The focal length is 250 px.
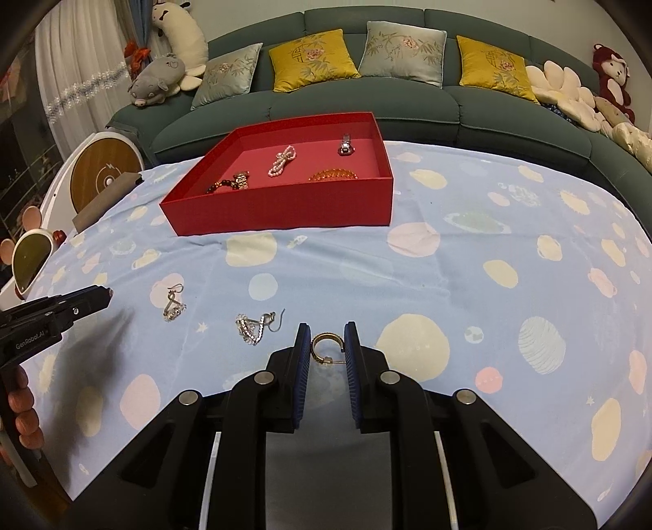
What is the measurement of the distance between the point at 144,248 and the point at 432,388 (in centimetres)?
33.7

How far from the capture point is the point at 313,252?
0.213 m

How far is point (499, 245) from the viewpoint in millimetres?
193

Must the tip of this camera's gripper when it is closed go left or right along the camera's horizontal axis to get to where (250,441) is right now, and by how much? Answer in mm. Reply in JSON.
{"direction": "left", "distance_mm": 19}

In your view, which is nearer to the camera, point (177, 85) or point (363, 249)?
point (363, 249)

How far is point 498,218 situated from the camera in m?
0.218

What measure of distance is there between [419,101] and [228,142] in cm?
69.9

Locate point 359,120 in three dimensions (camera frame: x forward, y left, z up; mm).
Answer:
(359, -54, 235)

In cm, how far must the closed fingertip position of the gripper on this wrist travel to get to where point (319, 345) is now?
3.4

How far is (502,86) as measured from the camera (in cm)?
72.1

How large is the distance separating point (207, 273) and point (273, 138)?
0.292m

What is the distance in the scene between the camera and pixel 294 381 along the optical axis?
0.075 metres

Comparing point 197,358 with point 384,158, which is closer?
point 197,358

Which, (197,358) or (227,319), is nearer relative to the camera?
(197,358)

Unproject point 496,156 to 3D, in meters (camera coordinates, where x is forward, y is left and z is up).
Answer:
(0.315, -0.280, 0.178)

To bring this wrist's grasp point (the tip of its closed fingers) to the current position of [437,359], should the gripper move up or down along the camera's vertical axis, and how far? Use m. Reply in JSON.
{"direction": "down", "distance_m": 0.023}

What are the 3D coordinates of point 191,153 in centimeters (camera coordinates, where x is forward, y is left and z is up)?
(96.9, 62.9, 52.0)

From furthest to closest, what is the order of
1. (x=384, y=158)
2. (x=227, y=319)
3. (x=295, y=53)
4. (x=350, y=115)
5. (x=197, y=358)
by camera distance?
(x=295, y=53)
(x=350, y=115)
(x=384, y=158)
(x=227, y=319)
(x=197, y=358)

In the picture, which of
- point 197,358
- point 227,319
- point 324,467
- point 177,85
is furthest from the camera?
point 177,85

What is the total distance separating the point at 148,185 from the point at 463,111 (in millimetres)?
969

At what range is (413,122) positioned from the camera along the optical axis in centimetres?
72.7

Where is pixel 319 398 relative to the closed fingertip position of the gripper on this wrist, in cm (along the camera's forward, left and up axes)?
(0.5, 0.5, -4.3)

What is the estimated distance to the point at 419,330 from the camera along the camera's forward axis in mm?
155

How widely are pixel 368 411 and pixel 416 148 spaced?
375 mm

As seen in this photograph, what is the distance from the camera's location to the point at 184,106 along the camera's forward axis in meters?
1.098

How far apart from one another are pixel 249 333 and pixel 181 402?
11.2cm

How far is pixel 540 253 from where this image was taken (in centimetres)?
17.9
